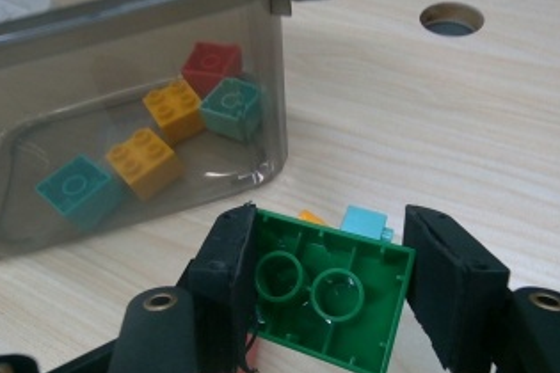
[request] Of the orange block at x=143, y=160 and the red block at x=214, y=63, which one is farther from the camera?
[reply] the orange block
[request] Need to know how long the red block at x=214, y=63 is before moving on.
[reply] 2.4 cm
